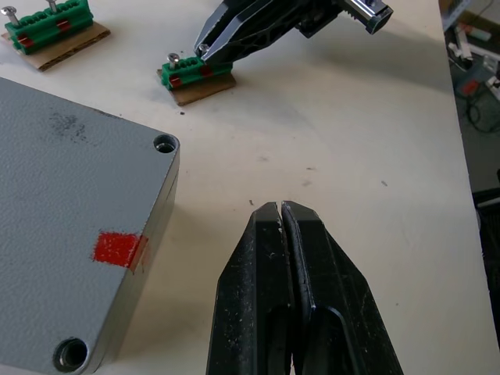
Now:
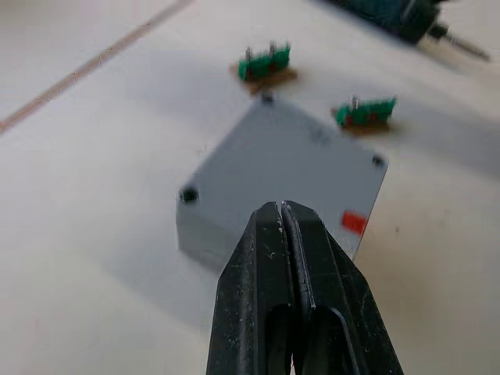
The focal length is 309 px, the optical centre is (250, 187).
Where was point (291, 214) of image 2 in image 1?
on the gripper
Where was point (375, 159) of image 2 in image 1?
[158, 144]
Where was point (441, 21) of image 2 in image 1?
out of view
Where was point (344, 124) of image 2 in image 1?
[172, 87]
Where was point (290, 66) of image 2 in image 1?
[98, 21]
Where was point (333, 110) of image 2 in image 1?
[158, 70]
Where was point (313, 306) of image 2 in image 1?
on the gripper
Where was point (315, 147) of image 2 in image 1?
[61, 144]
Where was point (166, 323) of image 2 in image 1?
out of view
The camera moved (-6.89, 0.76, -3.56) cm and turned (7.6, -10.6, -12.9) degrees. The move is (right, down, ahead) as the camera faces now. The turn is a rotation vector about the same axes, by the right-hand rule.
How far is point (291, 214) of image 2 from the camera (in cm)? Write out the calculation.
Match in image 1: it moves with the camera, so can't triangulate
Depth ≈ 8.2 cm
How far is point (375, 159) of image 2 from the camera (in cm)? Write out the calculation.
Match in image 1: (158, 144)
Lens distortion: small
Without the rotation = (158, 144) rotated by (-7.6, 10.6, 12.9) degrees = (225, 174)
Parallax in x = 225 − 375 = -150 px
Pixels from centre = 225 − 250 = -25 px
Depth = (focal length × move right − pixels from centre × move ahead) ÷ parallax = (309 × (-6.89) − (-25) × (-3.56)) ÷ (-150) = (-2129.01 − 89) ÷ (-150) = -2218.01 ÷ (-150) = 14.8 cm
